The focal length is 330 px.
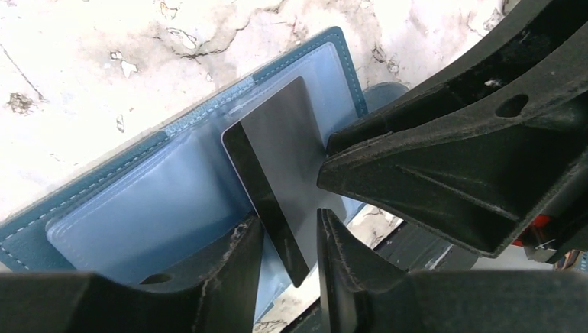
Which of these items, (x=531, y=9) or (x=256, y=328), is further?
(x=256, y=328)

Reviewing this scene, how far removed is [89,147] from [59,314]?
0.090 m

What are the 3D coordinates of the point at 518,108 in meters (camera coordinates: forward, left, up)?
(0.099, -0.070, 0.018)

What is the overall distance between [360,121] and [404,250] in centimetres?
14.1

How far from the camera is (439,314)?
30 millimetres

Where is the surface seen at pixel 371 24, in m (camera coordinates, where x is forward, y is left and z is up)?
(0.183, -0.043, 0.079)

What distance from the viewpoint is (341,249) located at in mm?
94

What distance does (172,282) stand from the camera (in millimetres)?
70

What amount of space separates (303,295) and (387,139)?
106 mm

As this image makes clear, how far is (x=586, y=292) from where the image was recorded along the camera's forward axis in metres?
0.032

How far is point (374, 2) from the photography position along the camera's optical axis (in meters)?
0.181

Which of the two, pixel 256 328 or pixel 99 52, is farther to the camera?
pixel 256 328

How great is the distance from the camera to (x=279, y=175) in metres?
0.146

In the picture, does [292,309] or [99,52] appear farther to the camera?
[292,309]

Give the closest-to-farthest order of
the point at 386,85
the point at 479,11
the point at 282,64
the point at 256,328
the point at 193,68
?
the point at 193,68
the point at 282,64
the point at 256,328
the point at 386,85
the point at 479,11

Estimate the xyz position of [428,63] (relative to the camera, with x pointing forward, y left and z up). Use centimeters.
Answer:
(22.8, -9.4, 7.2)

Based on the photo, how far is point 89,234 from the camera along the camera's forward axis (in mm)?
105

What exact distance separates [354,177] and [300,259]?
53mm

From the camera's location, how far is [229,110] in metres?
0.133

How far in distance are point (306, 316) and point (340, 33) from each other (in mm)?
160

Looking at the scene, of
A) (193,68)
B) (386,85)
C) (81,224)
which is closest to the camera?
(81,224)

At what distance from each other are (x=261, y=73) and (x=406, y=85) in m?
0.116

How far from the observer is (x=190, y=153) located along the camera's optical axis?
0.408 feet
